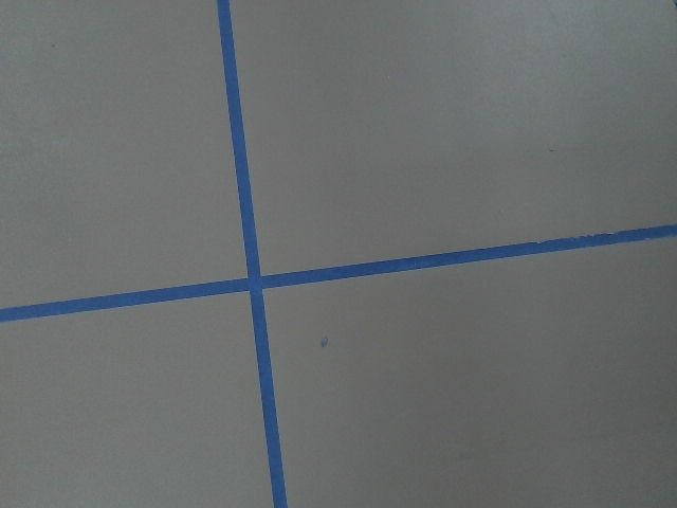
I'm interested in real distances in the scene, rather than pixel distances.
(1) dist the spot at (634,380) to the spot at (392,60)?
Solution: They're about 13.0 in apart.
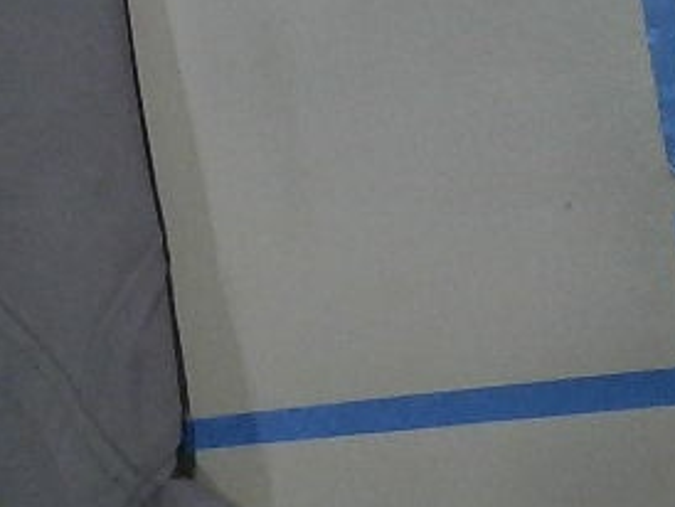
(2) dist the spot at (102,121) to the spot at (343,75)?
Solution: They're about 3.2 in apart.
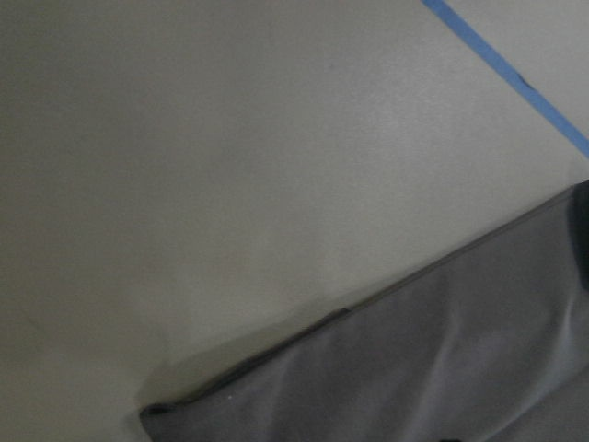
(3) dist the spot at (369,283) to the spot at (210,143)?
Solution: They're about 4.0 in apart.
